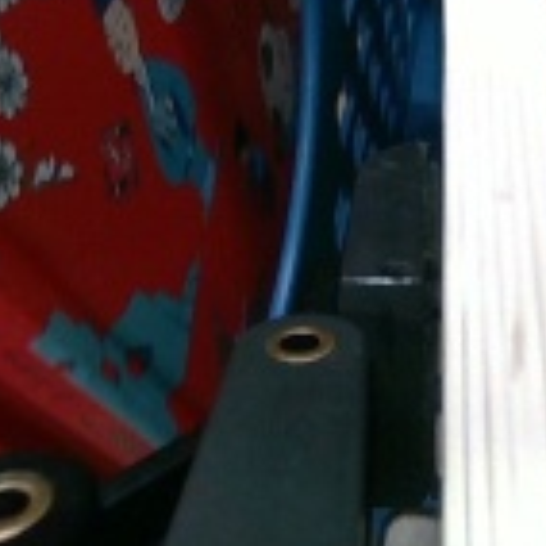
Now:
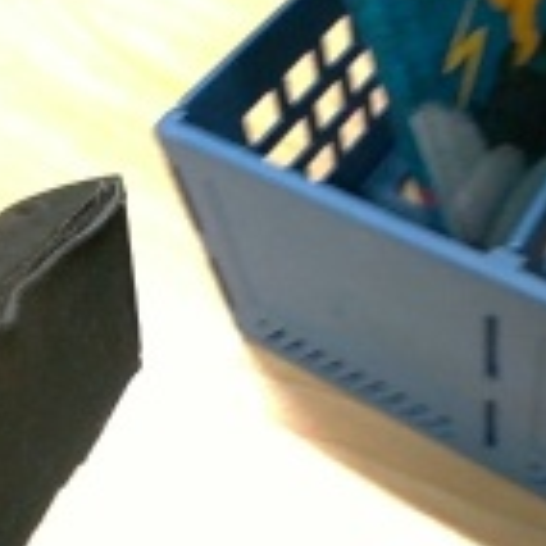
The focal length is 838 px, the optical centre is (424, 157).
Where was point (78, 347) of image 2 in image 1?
on the gripper
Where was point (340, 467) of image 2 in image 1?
out of view
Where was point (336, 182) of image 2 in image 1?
out of view
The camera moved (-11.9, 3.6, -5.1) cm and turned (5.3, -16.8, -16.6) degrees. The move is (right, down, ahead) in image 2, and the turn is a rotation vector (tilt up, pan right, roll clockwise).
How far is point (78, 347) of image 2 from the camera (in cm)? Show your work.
In image 1: it moves with the camera, so can't triangulate
Estimated depth ≈ 8.0 cm
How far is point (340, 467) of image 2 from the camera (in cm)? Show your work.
In image 1: out of view, so can't triangulate
Estimated depth ≈ 22.0 cm
